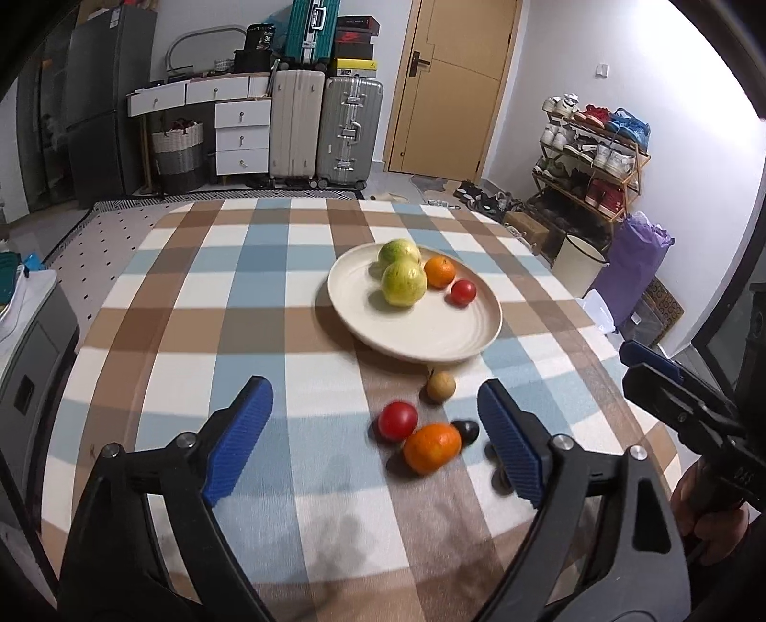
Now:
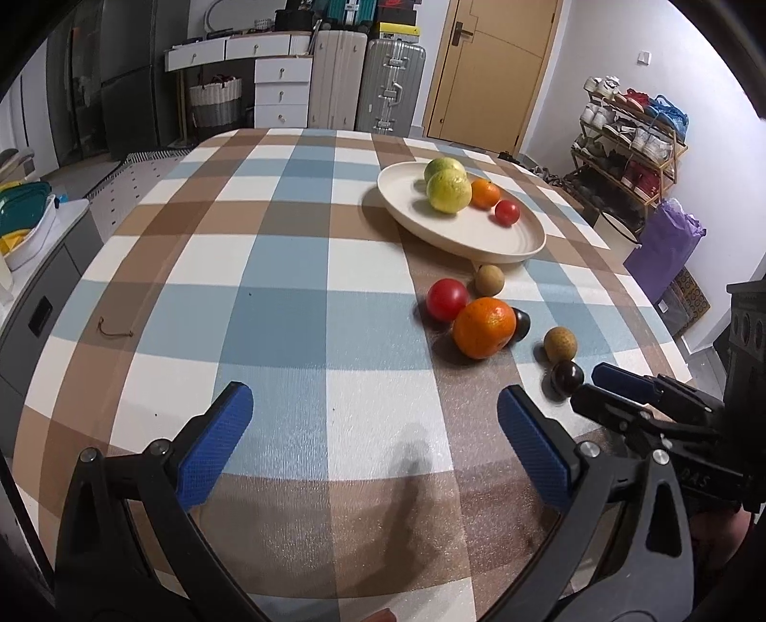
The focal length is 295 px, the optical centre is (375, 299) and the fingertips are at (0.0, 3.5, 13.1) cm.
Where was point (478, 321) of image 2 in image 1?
[423, 453]
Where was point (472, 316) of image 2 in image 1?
[417, 448]
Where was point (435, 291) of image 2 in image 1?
[386, 414]
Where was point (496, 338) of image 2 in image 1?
[441, 462]
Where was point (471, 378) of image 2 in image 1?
[423, 489]
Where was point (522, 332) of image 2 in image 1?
[471, 438]
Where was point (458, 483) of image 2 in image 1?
[414, 575]
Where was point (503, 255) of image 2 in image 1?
[456, 357]
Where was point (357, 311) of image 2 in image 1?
[315, 435]
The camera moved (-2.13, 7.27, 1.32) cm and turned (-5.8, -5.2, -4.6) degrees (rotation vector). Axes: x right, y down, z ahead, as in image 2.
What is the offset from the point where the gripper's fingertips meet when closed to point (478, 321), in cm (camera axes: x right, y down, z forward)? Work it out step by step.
Match in image 1: (423, 453)
Lens distortion: too large to triangulate
Depth ~ 16.9 cm
Right of the camera ~ 6.2 cm
Down from the camera ~ 1.3 cm
Offset = (right, down, depth) - fingertips = (6.2, 1.3, 16.9) - (0.0, 3.5, 13.1) = (6.2, -2.2, 3.8) cm
If I closed now, would that point be between the fingertips? no
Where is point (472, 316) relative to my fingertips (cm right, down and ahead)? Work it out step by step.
Match in image 1: (417, 448)
Lens distortion: too large to triangulate
Depth ~ 17.2 cm
Right of the camera ~ 5.9 cm
Down from the camera ~ 1.0 cm
Offset = (right, down, depth) - fingertips = (5.9, 1.0, 17.2) - (0.0, 3.5, 13.1) = (5.9, -2.5, 4.1) cm
If I closed now, would that point be between the fingertips? no
